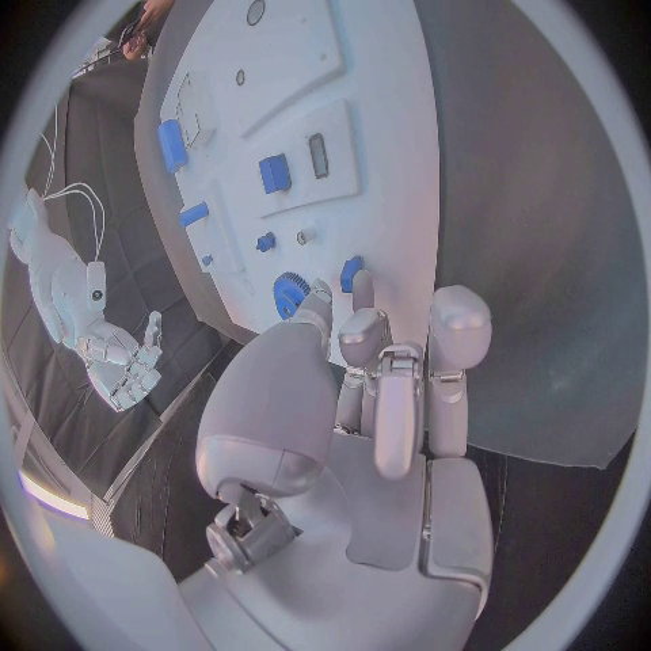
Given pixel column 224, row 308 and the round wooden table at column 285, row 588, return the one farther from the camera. no round wooden table in this image
the depth at the gear at column 288, row 292 (mm)? Digits only. 202
